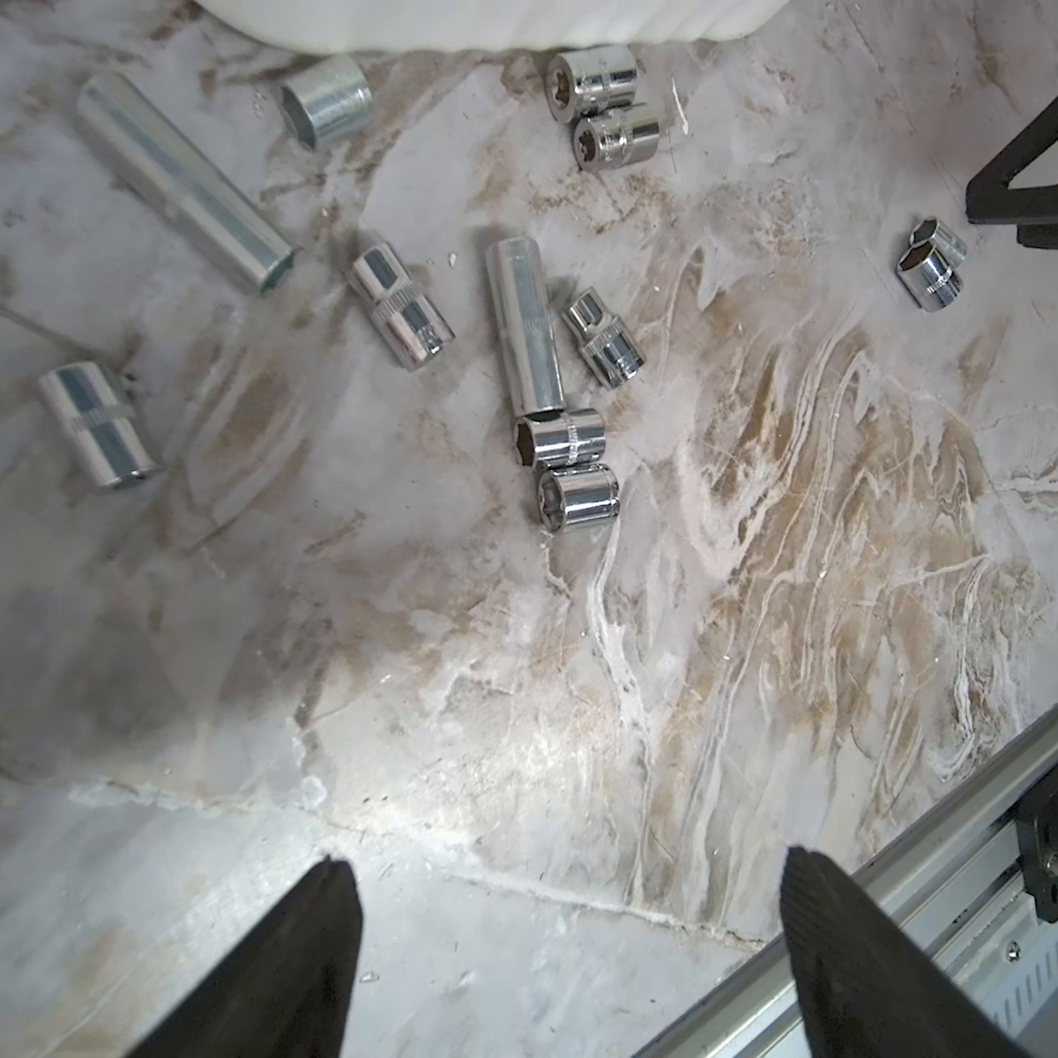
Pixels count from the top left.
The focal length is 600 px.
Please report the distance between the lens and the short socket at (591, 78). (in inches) 7.3 in
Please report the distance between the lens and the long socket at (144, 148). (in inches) 5.3 in
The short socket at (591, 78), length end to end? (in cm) 3.0 cm
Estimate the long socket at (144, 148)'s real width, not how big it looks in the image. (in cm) 1.6 cm
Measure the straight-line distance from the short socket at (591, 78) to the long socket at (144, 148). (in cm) 12.5 cm
